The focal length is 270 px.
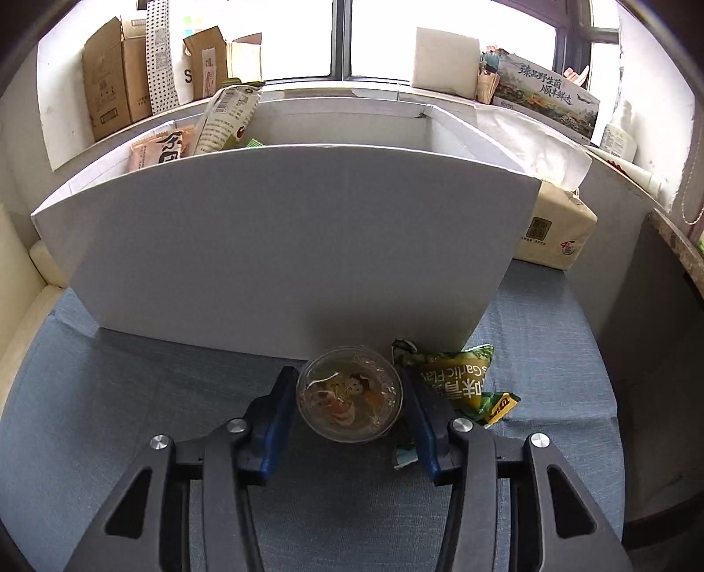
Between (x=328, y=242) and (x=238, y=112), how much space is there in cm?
19.0

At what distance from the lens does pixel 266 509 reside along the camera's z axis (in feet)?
0.322

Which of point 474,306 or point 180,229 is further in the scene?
point 474,306

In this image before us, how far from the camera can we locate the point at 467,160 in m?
0.066

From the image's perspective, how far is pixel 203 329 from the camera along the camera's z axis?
0.140 m

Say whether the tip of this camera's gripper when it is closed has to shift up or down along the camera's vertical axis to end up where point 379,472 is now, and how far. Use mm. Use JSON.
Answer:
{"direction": "down", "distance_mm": 46}

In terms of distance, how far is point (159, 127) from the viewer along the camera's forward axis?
19.2 cm

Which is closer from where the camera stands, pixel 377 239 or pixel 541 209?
pixel 377 239

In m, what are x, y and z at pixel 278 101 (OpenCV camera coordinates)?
(-0.067, -0.200, 0.206)

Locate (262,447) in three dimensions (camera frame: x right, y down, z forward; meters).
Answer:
(-0.025, 0.043, 0.070)

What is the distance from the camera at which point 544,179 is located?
18.8cm

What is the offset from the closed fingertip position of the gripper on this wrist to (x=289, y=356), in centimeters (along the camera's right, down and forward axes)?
(-3.4, -0.7, 2.3)

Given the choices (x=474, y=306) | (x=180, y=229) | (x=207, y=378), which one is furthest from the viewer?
(x=207, y=378)

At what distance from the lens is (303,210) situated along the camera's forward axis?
8.3 centimetres

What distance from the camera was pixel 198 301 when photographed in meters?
0.121

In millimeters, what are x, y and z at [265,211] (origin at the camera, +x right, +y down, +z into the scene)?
(-27, -31, 83)

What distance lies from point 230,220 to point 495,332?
0.176 meters

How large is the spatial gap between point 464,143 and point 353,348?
13.7 centimetres

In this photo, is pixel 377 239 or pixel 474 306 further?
pixel 474 306

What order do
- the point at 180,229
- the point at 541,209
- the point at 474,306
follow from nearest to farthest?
the point at 180,229
the point at 474,306
the point at 541,209

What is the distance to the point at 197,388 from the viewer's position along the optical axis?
0.139 metres

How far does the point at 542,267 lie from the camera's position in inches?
8.86

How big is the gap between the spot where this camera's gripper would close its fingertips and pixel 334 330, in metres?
0.025

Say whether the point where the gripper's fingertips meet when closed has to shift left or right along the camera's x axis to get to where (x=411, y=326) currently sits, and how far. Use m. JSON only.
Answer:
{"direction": "right", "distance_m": 0.029}

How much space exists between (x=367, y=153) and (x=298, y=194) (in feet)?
0.082

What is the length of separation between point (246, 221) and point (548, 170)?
26.7 cm
